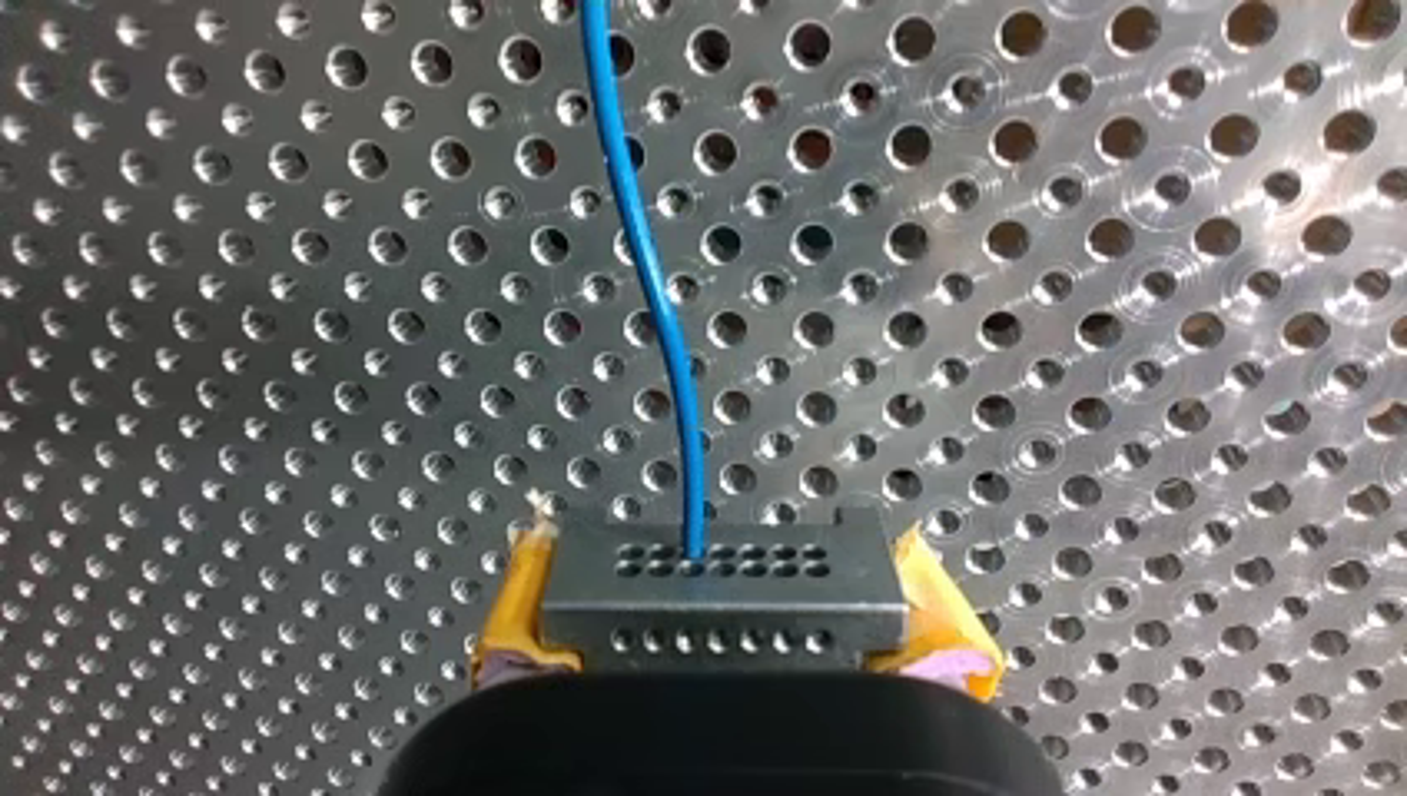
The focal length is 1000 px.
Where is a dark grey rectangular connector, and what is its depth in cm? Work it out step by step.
Position in the image: (788, 605)
Edges: (549, 588), (900, 588)
Apparent span = 900 − 549 = 351 px
True span ≈ 4.3 cm
Distance = focal length × true span ÷ apparent span = 1000 × 4.3 ÷ 351 = 12.3 cm
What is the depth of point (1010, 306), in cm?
21.5
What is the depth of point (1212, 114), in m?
0.190
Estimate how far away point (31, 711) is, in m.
0.347
